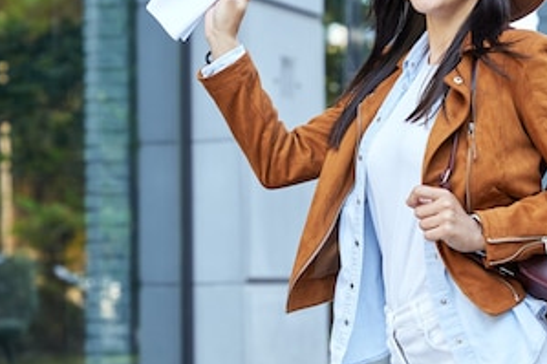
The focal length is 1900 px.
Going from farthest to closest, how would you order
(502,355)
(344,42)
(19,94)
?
1. (344,42)
2. (19,94)
3. (502,355)

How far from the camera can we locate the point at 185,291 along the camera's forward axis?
31.9ft

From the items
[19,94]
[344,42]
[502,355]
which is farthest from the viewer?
[344,42]

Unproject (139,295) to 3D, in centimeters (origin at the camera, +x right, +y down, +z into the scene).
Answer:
(-67, 57, 955)

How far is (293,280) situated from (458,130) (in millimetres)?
478

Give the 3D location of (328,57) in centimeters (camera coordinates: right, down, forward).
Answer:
(32, -73, 1109)

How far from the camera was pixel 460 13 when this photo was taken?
10.8 ft

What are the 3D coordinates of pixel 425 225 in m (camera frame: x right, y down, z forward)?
(0.24, 0.07, 3.02)

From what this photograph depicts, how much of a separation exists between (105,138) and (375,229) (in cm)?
609

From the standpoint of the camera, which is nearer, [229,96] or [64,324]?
[229,96]

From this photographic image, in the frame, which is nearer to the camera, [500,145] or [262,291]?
[500,145]

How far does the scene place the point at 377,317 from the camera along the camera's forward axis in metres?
3.34

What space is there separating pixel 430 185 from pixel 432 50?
1.07 feet

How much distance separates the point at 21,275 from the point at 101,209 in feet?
2.44

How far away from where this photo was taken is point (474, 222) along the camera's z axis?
306 centimetres

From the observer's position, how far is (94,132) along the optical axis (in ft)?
30.3

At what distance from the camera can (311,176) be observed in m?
3.52

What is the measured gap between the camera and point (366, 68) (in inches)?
137

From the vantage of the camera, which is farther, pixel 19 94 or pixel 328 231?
pixel 19 94

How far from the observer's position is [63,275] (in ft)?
29.3

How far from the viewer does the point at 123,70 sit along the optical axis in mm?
9483

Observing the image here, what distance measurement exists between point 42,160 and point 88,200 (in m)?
0.47

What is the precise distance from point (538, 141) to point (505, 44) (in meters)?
0.18
